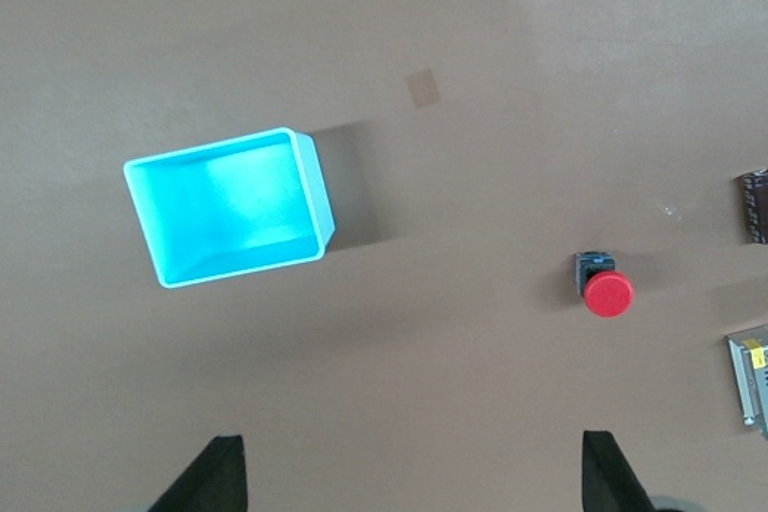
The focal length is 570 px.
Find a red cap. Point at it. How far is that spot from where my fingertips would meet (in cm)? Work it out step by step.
Where the fingertips would meet: pixel (416, 446), depth ≈ 16.4 cm
Red cap: pixel (611, 291), depth ≈ 45.7 cm
Ahead = object depth - fingertip depth = 45.7 - 16.4 = 29.3 cm
Right of the fingertips ≈ 13.7 cm
Down from the fingertips ≈ -1.4 cm
Total distance = √(ahead² + right² + down²) = √(29.3² + 13.7² + (-1.4)²) = 32.4 cm
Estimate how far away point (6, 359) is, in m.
0.575
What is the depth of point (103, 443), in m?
0.590
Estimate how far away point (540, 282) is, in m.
0.533
